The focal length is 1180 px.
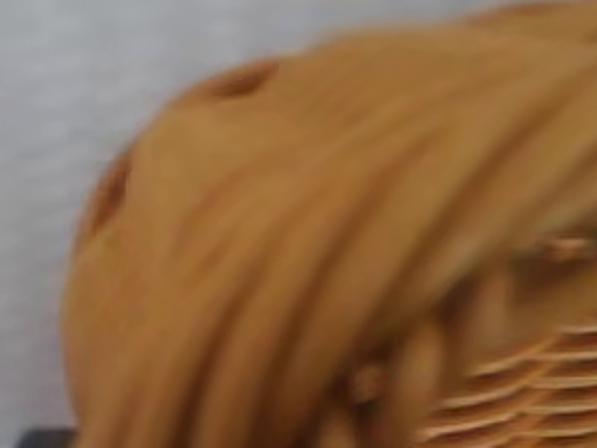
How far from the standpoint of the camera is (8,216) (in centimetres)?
19.9

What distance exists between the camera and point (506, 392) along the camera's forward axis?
0.185 meters

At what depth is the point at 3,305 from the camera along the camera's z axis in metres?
0.205

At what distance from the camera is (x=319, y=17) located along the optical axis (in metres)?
0.206

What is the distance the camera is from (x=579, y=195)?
0.077 metres

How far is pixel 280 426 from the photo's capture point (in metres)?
0.076

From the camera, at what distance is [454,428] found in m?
0.184

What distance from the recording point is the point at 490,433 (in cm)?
18.8
